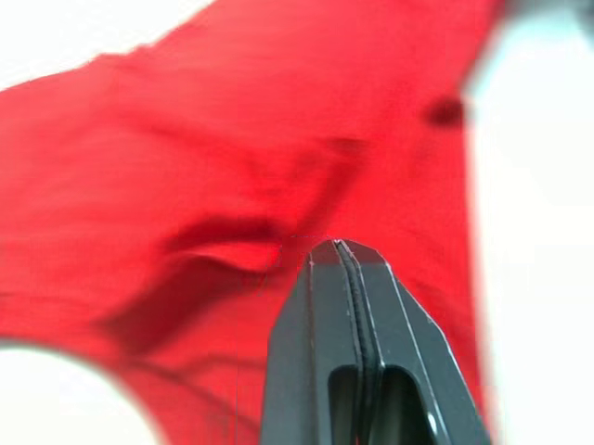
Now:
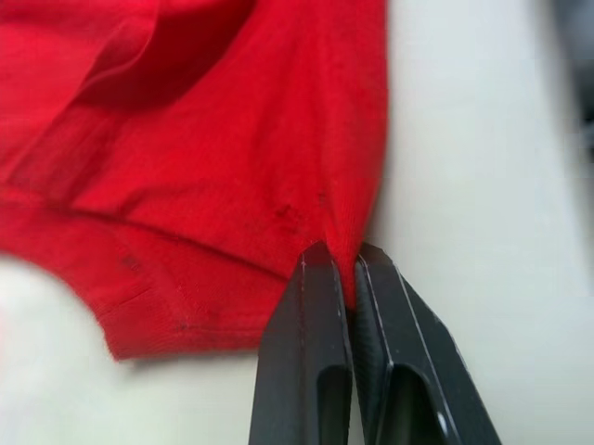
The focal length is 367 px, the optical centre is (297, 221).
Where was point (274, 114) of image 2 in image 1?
hidden
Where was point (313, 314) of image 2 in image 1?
on the gripper
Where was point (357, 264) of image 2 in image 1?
on the gripper
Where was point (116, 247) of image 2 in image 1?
[231, 412]
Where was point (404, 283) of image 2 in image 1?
on the gripper
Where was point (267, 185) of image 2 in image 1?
hidden
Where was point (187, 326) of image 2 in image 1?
out of view
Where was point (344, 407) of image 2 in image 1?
on the gripper
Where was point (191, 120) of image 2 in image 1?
hidden
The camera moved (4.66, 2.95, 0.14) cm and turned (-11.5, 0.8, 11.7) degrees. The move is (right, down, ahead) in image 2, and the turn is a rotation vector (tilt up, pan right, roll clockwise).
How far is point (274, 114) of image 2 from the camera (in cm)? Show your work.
Match in image 1: hidden, so can't triangulate
Estimated depth ≈ 12.4 cm
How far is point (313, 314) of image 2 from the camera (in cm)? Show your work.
Match in image 1: it moves with the camera, so can't triangulate
Estimated depth ≈ 6.5 cm
